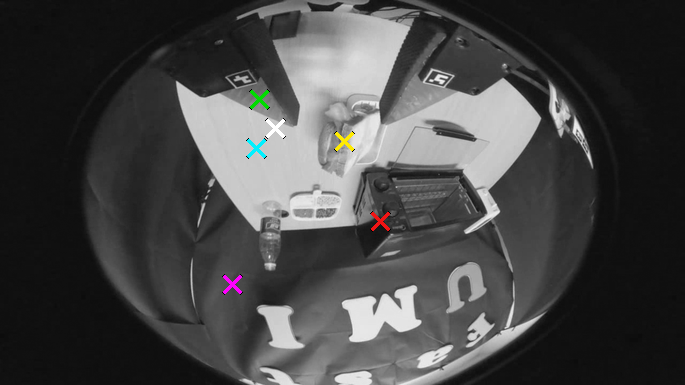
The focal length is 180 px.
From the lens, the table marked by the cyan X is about 330 millimeters away.
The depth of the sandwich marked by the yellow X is 206 millimeters.
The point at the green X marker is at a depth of 92 millimeters.
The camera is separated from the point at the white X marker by 297 millimeters.
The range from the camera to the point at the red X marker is 345 millimeters.
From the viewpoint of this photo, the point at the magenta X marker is 539 millimeters away.
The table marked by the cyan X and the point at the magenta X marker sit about 695 millimeters from each other.
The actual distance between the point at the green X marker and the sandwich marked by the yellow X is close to 128 millimeters.
